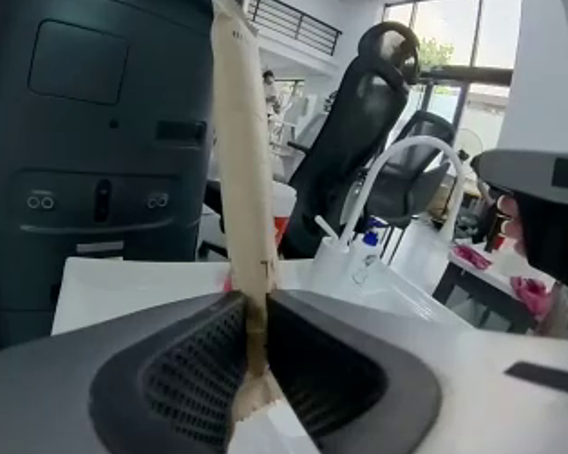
Question: Please determine how far apart the spot at 205,154 and the spot at 462,80 are. (Unit: centimetres)
Answer: 515.8 cm

Question: How far from the camera would you say the spot at 295,93 is, in centimetres?
Answer: 546.0 cm

Question: Is the spot at 252,387 nearer the camera than the spot at 462,80, or is it the reverse?
Answer: the spot at 252,387

Question: Please report the distance between the lens and the spot at 31,210. (Unit: centimetres)
Answer: 36.6 cm

Question: From where the camera is, is the spot at 317,151 the more distant one compared to the spot at 84,151?
Answer: yep

Question: Tell me the distance from the viewpoint to the spot at 205,154. (Unit: centimetres)
Answer: 59.6 cm

